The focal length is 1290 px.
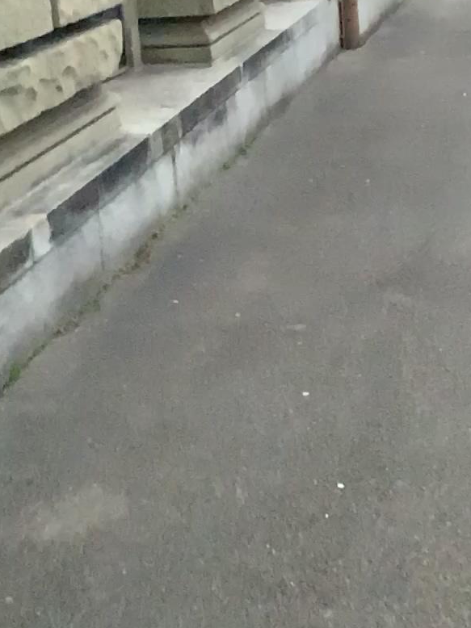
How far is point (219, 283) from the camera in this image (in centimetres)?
491

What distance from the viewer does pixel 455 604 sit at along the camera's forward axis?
280 cm

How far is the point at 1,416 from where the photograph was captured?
150 inches

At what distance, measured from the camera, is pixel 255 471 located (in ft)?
11.2

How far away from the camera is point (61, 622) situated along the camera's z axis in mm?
2798

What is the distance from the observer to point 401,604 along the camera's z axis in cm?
281

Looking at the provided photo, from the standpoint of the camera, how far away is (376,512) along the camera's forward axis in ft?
10.5

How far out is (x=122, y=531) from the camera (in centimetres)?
315

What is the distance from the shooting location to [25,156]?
479 cm
